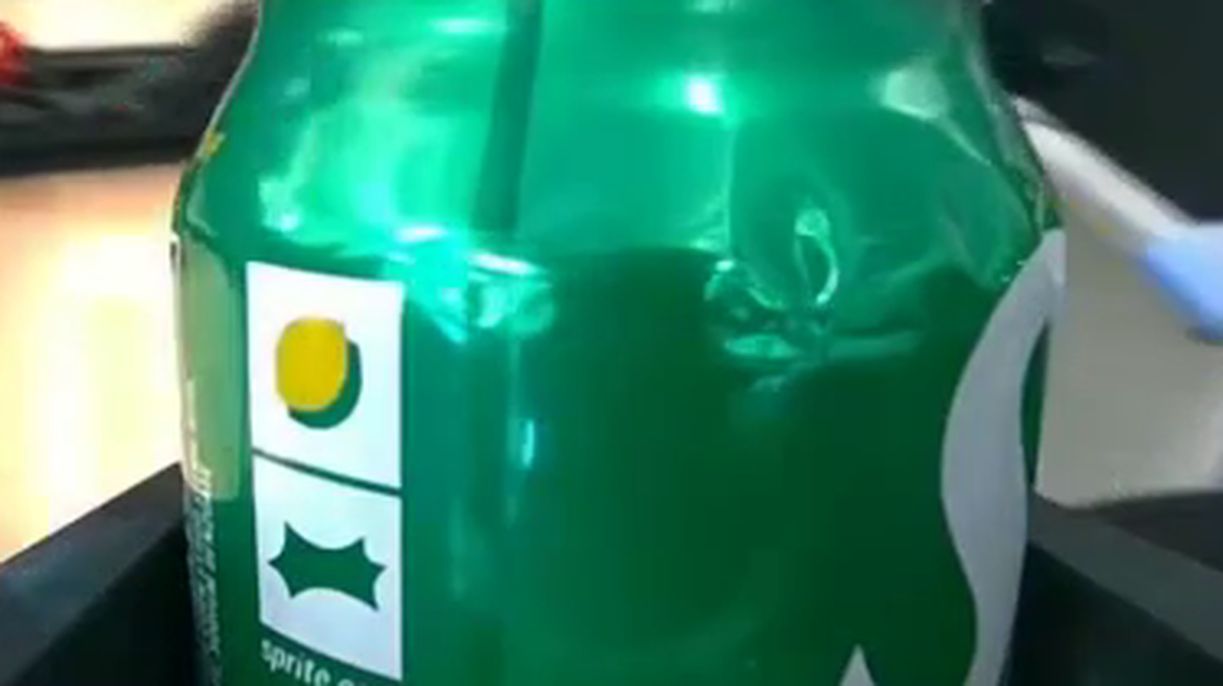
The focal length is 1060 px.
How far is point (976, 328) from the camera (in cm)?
6.5
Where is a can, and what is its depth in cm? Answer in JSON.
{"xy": [616, 403], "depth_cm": 6.0}
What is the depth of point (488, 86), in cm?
6.3
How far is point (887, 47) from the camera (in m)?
0.066
